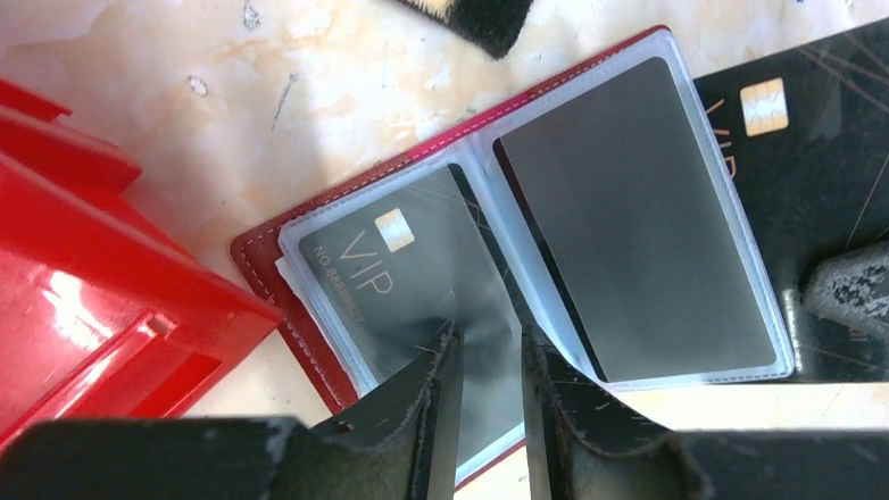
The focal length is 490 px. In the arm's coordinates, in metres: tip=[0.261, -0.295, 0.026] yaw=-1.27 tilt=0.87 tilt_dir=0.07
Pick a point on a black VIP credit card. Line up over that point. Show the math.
Black VIP credit card: pixel (409, 275)
Going straight down, the gripper lands at: (483, 332)
Offset right in the picture ≈ -0.024 m
Offset up in the picture ≈ 0.018 m
Picture right, in the arm's axes = (cos(yaw), sin(yaw)) = (cos(-1.27), sin(-1.27)) = (0.296, -0.955)
Picture up, in the arm's axes = (-sin(yaw), cos(yaw)) = (0.955, 0.296)
Move = offset right × picture right + offset up × picture up = -0.024 × (0.296, -0.955) + 0.018 × (0.955, 0.296) = (0.010, 0.028) m
Target = tip + move = (0.261, -0.295) + (0.010, 0.028) = (0.271, -0.267) m
Distance to move = √(0.010² + 0.028²) = 0.030 m
Lined up to begin with (within 0.02 m)? 0.030 ≥ 0.02, so no
